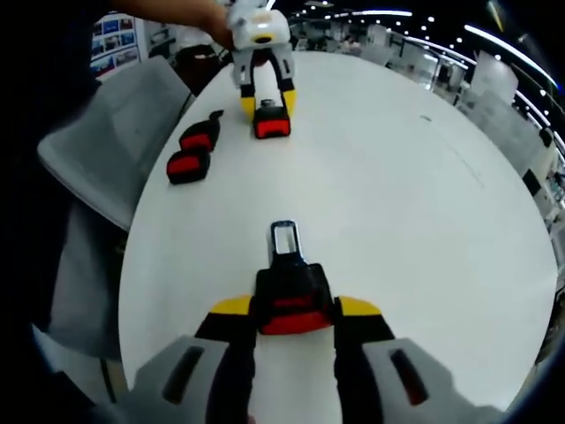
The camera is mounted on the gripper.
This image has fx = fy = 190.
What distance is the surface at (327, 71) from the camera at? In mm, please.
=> 570 millimeters
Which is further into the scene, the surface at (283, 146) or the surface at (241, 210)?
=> the surface at (283, 146)
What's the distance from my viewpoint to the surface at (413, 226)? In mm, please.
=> 171 millimeters
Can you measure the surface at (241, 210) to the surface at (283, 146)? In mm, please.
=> 116 millimeters
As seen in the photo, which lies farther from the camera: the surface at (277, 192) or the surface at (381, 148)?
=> the surface at (381, 148)
